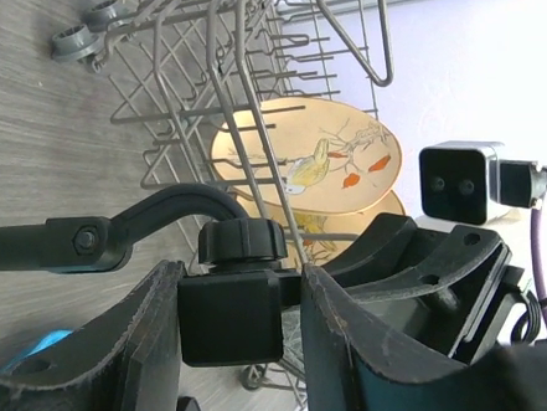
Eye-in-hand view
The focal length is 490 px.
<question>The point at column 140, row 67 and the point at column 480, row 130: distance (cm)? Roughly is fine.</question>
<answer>61</answer>
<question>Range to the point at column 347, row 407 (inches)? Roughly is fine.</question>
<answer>3</answer>
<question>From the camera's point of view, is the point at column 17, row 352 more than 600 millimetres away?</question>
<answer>no</answer>
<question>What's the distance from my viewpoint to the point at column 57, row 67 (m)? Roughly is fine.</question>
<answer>0.35</answer>
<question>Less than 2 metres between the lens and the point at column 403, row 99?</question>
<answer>yes</answer>
